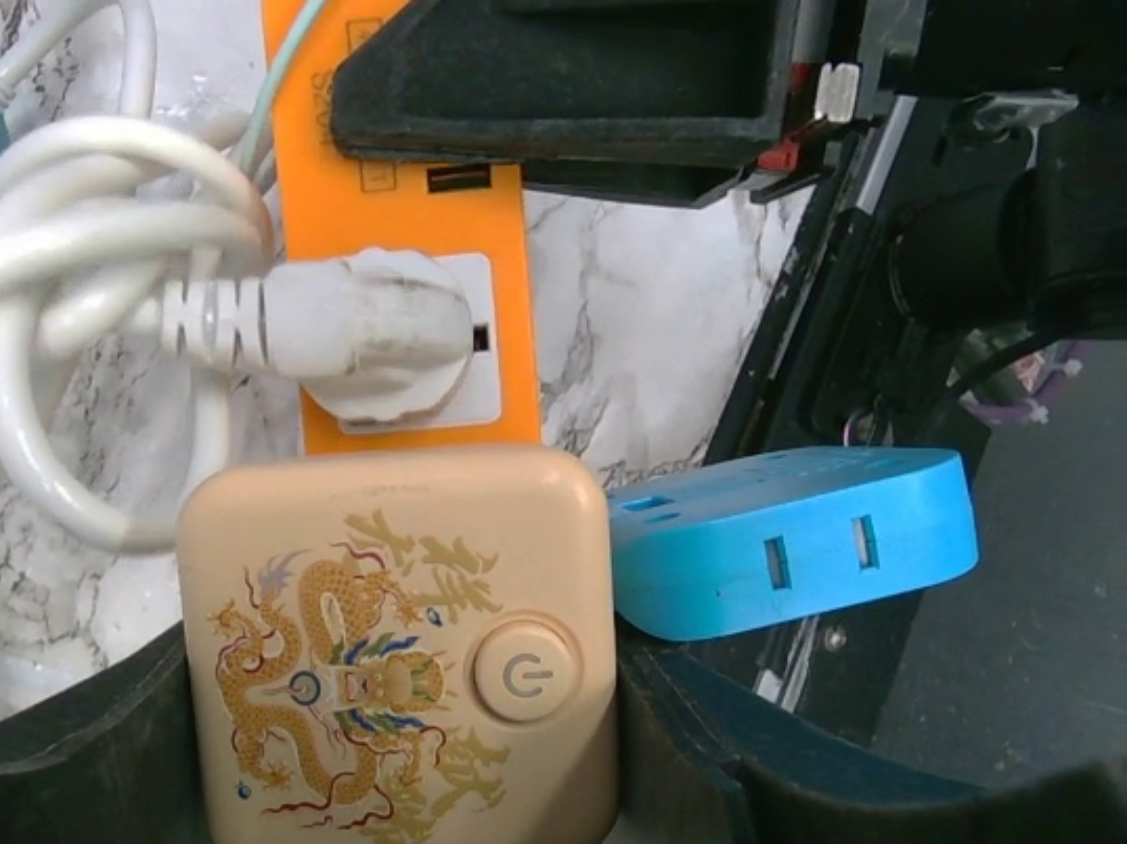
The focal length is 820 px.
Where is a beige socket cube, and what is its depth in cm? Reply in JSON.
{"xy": [399, 612], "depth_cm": 10.3}
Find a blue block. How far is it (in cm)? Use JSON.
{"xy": [753, 543], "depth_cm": 11.0}
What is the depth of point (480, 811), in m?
0.106
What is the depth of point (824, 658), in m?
0.394
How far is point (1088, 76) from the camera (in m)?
0.156
